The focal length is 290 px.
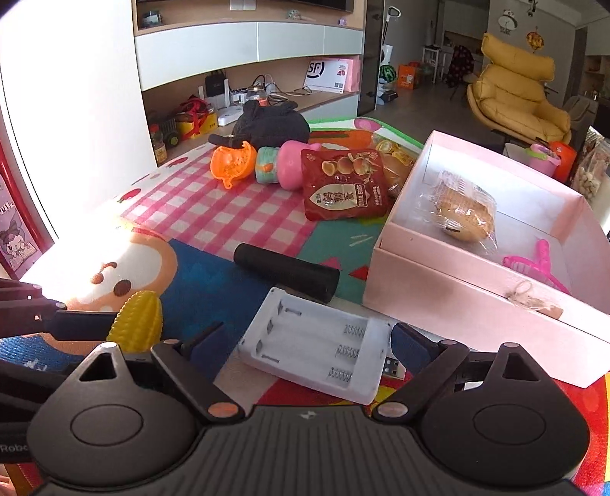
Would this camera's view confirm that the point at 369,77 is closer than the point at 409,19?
Yes

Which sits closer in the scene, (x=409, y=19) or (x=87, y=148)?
(x=87, y=148)

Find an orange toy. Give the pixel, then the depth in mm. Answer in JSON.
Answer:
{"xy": [231, 161], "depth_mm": 287}

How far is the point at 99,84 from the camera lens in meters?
0.57

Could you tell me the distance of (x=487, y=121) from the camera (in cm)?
138.1

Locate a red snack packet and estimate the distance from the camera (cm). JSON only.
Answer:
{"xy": [345, 184], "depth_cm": 25.8}

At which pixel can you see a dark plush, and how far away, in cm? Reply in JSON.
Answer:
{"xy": [272, 125], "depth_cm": 29.1}

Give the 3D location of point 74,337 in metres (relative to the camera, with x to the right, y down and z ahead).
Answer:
(-0.135, 0.051, 0.121)

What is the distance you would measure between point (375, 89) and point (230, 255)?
2.60m

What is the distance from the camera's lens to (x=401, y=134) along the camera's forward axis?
0.42 meters

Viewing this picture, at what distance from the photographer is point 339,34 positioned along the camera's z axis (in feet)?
4.74

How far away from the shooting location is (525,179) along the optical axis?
0.23 meters

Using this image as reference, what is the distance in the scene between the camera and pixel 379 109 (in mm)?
2424

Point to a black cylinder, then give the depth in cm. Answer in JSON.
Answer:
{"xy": [287, 273], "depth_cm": 18.6}

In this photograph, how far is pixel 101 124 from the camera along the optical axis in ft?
2.12

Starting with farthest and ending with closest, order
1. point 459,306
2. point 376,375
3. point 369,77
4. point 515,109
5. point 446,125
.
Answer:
1. point 446,125
2. point 369,77
3. point 515,109
4. point 459,306
5. point 376,375

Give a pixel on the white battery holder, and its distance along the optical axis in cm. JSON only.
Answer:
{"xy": [316, 352], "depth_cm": 13.0}

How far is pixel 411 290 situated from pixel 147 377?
0.14 m

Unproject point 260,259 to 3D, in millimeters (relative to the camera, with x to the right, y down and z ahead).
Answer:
(-30, 8, 195)

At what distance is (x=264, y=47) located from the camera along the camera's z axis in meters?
1.06

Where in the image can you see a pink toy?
(534, 264)

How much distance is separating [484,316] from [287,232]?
0.17 metres

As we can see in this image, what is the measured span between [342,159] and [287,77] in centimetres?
180.8
